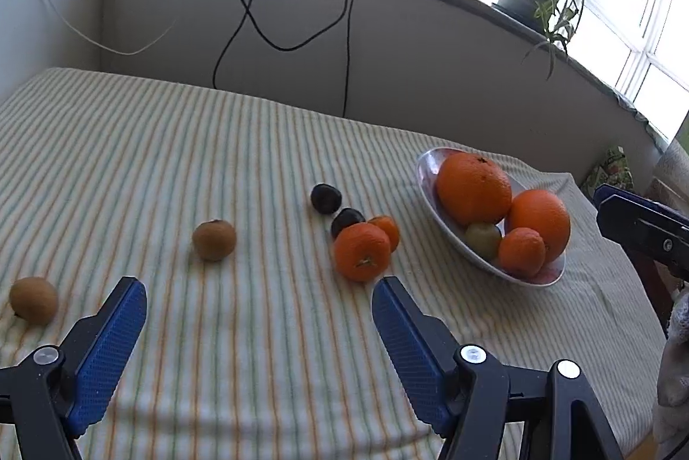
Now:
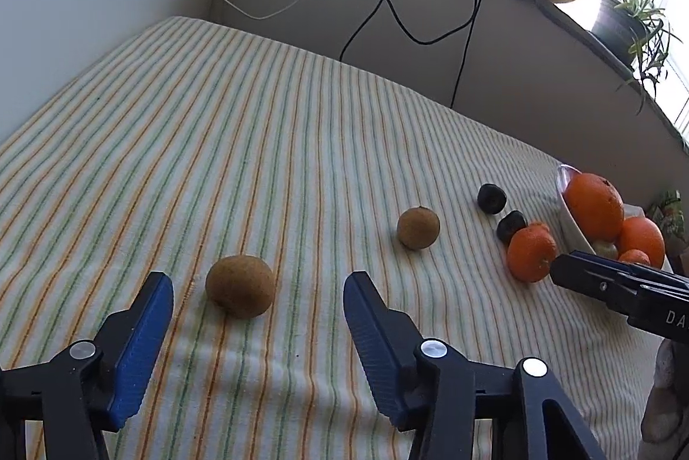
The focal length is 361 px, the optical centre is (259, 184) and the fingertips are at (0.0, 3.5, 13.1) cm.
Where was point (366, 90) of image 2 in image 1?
[209, 111]
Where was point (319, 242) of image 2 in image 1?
[112, 263]
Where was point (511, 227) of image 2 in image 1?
[340, 226]
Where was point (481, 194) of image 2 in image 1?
[313, 195]
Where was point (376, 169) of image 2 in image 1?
[193, 189]
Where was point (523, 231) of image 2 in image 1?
[348, 229]
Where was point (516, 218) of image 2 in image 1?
[347, 216]
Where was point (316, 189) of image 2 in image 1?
[121, 217]
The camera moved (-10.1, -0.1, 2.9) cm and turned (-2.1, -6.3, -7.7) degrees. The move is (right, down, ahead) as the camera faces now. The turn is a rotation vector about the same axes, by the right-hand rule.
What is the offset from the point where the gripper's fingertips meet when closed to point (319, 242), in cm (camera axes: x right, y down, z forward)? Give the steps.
Same point in image 1: (112, 263)
Lens distortion: too large to triangulate
Estimated depth ~ 18.1 cm
Right of the camera = (x - centre x) * depth / focal length = (319 - 259) * 18.1 / 361 = 3.0 cm
Down from the camera = (y - centre y) * depth / focal length = (242 - 184) * 18.1 / 361 = 2.9 cm
Offset = (right, down, depth) - fingertips = (3.0, 2.9, 18.1) - (0.0, 3.5, 13.1) = (3.0, -0.6, 5.0) cm
Between the fingers? no
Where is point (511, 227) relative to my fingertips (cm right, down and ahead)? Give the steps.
Same point in image 1: (340, 226)
Lens distortion: too large to triangulate
Estimated depth ~ 21.2 cm
Right of the camera ~ 18.1 cm
Down from the camera ~ 3.1 cm
Offset = (right, down, depth) - fingertips = (18.1, 3.1, 21.2) - (0.0, 3.5, 13.1) = (18.1, -0.4, 8.1) cm
Between the fingers? no
